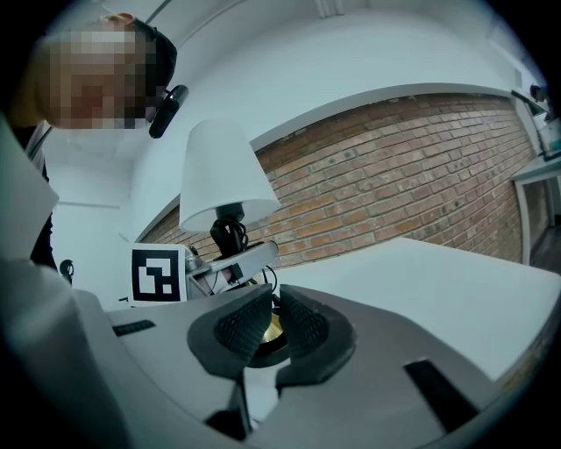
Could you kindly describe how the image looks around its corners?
The corners are dark and rounded off, as is common with a wide fisheye lens.
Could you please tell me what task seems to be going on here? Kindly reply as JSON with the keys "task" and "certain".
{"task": "using a gripper at a white table with a lamp nearby, possibly to handle a small gold-coloured object", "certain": false}
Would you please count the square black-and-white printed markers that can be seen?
There is one square black-and-white marker in view.
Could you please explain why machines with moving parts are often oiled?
Oil reduces friction between the moving parts, which helps them run smoothly and wear out more slowly.
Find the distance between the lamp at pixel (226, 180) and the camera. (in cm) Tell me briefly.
Looks like 14.7 cm.
